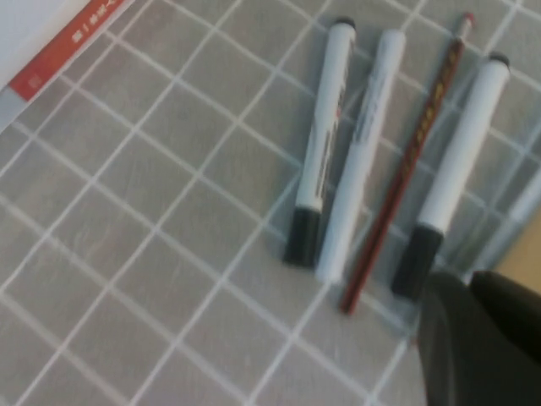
> Depth to the surface at 68,210, please. Measure in inches. Round it. Leave out the unit.
11
> Estimate depth: the brown pencil located at 406,169. Measure in inches. Round it. Leave out the unit.
11
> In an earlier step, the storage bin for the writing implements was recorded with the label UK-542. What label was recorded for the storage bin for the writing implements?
The recorded label for the storage bin was UK-542.
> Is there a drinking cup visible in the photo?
No, there is not.
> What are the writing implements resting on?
The writing implements are resting on a grey surface with a grid of pale lines.
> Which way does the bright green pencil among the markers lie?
The pencil is reddish-brown, not green; it lies diagonally.
